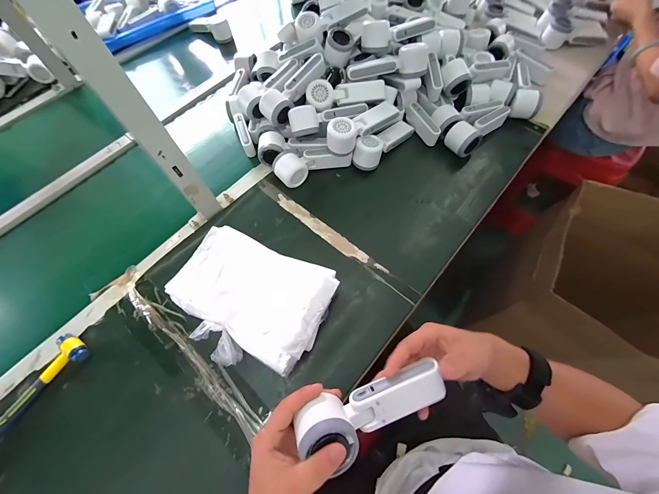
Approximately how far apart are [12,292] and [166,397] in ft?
5.972

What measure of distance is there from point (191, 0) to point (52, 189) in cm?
80.2

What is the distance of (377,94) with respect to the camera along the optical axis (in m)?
0.596

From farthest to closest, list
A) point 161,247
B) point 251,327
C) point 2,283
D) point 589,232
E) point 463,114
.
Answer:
point 2,283 → point 589,232 → point 463,114 → point 161,247 → point 251,327

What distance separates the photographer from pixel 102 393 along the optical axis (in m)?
0.445

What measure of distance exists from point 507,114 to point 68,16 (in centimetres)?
75.4

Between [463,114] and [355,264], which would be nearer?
[355,264]

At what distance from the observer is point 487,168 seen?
23.48 inches

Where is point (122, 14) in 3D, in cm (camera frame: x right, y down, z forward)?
(-64.1, -72.1, 87.0)

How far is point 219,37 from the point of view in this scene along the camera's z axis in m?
0.849

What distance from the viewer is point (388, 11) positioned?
707 millimetres

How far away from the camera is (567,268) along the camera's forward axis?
101.7 centimetres

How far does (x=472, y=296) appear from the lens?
1212mm

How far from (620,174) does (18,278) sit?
2.669 metres

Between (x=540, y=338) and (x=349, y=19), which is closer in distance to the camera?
(x=349, y=19)

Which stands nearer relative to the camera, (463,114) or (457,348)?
(457,348)

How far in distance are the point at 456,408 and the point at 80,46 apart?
2.478 ft

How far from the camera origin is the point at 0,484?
1.319ft

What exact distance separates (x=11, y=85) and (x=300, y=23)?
878 mm

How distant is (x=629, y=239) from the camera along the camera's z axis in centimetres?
81.9

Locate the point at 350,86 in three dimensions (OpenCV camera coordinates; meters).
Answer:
(0.044, -0.340, 0.593)

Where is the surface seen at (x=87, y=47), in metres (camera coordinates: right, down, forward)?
(-0.249, -0.205, 0.289)

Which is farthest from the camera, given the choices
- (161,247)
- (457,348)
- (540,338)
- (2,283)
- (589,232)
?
(2,283)
